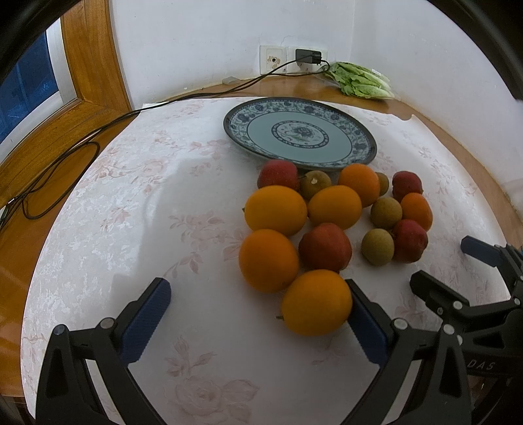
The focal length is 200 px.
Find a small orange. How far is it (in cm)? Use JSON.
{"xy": [269, 263], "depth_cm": 9.5}
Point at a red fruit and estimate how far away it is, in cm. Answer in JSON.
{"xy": [411, 239], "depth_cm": 10.3}
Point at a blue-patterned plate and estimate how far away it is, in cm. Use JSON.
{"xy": [313, 135], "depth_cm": 21.1}
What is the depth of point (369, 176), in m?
0.131
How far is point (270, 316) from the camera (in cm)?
10.3
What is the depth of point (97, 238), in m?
0.132
